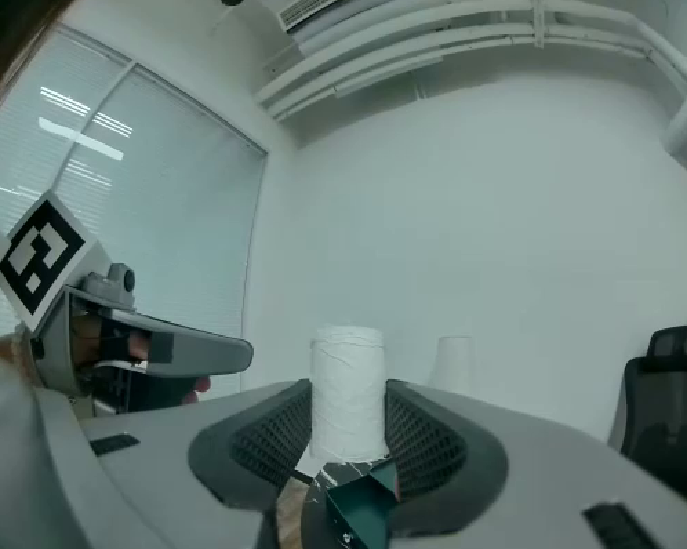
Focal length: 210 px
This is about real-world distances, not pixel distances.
The distance of the point at (433, 146) from the point at (351, 313) is about 113.7 cm.
Between the point at (362, 137) and the point at (388, 433), the one lying at greater depth is the point at (362, 137).
Of the point at (512, 276) and the point at (188, 171), the more distant from the viewpoint is the point at (188, 171).
From the viewpoint of this photo, the point at (351, 313) is 114.4 cm away.
The distance from the camera to the point at (433, 146) is 110.0 cm.
The camera sees the point at (362, 221) at a depth of 122.9 cm.
From the point at (362, 137) to the point at (388, 433) it is 170.4 cm.
The actual distance between the point at (512, 276) and the point at (362, 221) is close to 86.1 cm.
